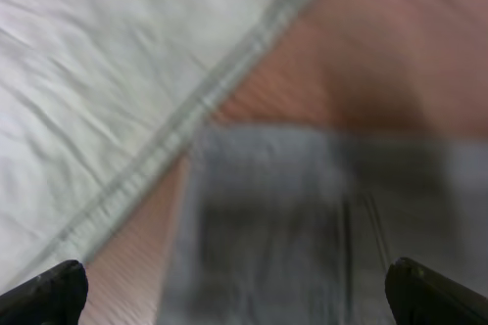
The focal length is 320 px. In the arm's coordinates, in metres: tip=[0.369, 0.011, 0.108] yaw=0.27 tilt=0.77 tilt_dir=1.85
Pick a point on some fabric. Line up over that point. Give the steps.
Fabric: at (76, 74)
Going straight down, the gripper lands at: (237, 270)
Offset right in the picture ≈ -0.125 m
Offset up in the picture ≈ 0.141 m
Picture right, in the arm's axes = (cos(yaw), sin(yaw)) = (cos(0.27), sin(0.27)) = (0.964, 0.267)
Picture up, in the arm's axes = (-sin(yaw), cos(yaw)) = (-0.267, 0.964)
Move = offset right · picture right + offset up · picture up = -0.125 · (0.964, 0.267) + 0.141 · (-0.267, 0.964) = (-0.158, 0.103) m
New position = tip + move = (0.369, 0.011) + (-0.158, 0.103) = (0.211, 0.114) m
Length of the move = √((-0.158)² + 0.103²) = 0.189 m
Lined up to begin with (within 0.02 m)? 0.189 ≥ 0.02, so no
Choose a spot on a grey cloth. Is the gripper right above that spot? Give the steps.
Grey cloth: at (312, 204)
Going straight down, the gripper lands at: (237, 270)
Offset right in the picture ≈ 0.051 m
Offset up in the picture ≈ 0.044 m
Picture right, in the arm's axes = (cos(yaw), sin(yaw)) = (cos(0.27), sin(0.27)) = (0.964, 0.267)
Picture up, in the arm's axes = (-sin(yaw), cos(yaw)) = (-0.267, 0.964)
Move = offset right · picture right + offset up · picture up = 0.051 · (0.964, 0.267) + 0.044 · (-0.267, 0.964) = (0.037, 0.056) m
New position = tip + move = (0.369, 0.011) + (0.037, 0.056) = (0.406, 0.067) m
Length of the move = √(0.037² + 0.056²) = 0.067 m
Lined up (within 0.02 m)? 0.067 ≥ 0.02, so no
